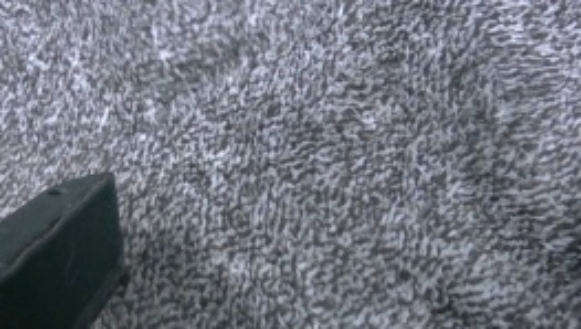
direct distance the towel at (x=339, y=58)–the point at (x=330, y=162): 1 inch
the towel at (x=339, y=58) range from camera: 4 inches
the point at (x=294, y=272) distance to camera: 3 inches
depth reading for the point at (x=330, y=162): 4 inches
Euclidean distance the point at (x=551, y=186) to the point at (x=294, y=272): 2 inches
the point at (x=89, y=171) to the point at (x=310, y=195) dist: 2 inches
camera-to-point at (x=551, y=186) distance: 3 inches
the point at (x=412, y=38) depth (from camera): 4 inches
